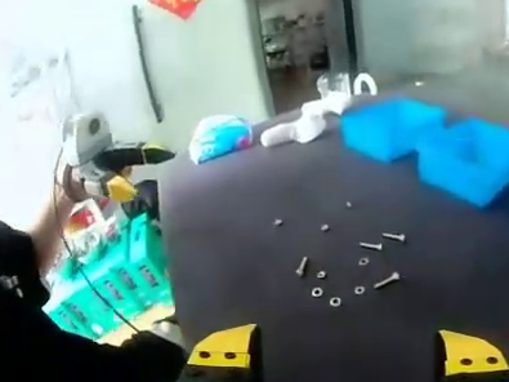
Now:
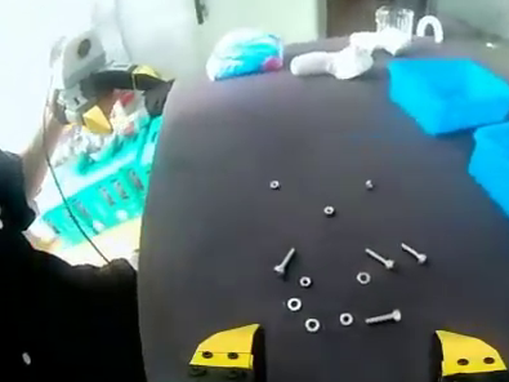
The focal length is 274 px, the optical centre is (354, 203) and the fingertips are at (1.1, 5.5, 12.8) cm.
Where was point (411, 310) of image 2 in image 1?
[405, 273]
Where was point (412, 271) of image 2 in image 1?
[397, 250]
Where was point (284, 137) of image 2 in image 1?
[273, 190]
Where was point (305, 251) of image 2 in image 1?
[314, 256]
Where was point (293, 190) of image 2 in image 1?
[293, 222]
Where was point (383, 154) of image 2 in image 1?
[353, 183]
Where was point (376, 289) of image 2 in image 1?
[375, 267]
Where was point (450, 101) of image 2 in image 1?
[394, 131]
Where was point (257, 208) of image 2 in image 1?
[267, 242]
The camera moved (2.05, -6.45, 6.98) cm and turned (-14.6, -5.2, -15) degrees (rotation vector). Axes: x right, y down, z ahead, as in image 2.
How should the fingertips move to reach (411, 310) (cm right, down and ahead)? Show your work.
Same point in image 1: (405, 273)
Lens distortion: small
Corrected for the turn = (405, 273) rotated by (14.6, 5.2, 15) degrees = (418, 217)
Shift in y = 217 - 310 = -93 px
Pixels from centre = 217 - 203 = 14 px
Depth = (focal length * move down - pixels from centre * move ahead) / shift = (274 * (-6.45) - 14 * 6.98) / (-93) = (-1767.3 - 97.72) / (-93) = -1865.02 / (-93) = 20.1 cm
Right of the camera ≈ 4.5 cm
Down from the camera ≈ 8.4 cm
From the fingertips = (right, down, depth) - fingertips = (4.5, 8.4, 20.1) - (1.1, 5.5, 12.8) = (3.4, 2.9, 7.3) cm
Would closing now pinch that exact spot? no
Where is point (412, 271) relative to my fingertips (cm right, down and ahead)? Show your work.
Same point in image 1: (397, 250)
Lens distortion: small
Corrected for the turn = (397, 250) rotated by (14.6, 5.2, 15) degrees = (417, 193)
Shift in y = 193 - 271 = -78 px
Pixels from centre = 193 - 203 = -10 px
Depth = (focal length * move down - pixels from centre * move ahead) / shift = (274 * (-6.45) - (-10) * 6.98) / (-78) = (-1767.3 - (-69.8)) / (-78) = -1697.5 / (-78) = 21.8 cm
Right of the camera ≈ 4.8 cm
Down from the camera ≈ 5.6 cm
From the fingertips = (right, down, depth) - fingertips = (4.8, 5.6, 21.8) - (1.1, 5.5, 12.8) = (3.7, 0.1, 9.0) cm
Would closing now pinch that exact spot? no
